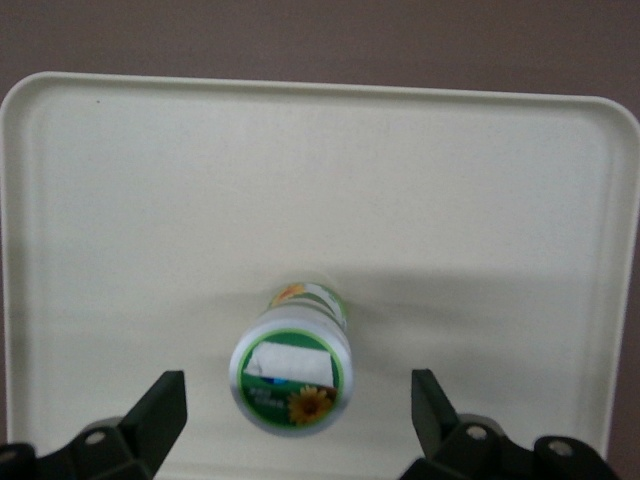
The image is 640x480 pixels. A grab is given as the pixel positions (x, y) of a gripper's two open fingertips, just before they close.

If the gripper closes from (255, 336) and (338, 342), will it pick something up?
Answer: No

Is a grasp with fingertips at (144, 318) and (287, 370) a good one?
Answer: No

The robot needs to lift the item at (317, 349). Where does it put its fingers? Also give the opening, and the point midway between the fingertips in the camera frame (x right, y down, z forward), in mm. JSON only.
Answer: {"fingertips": [[224, 331], [372, 371]], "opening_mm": 77, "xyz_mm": [-13, 55, 192]}

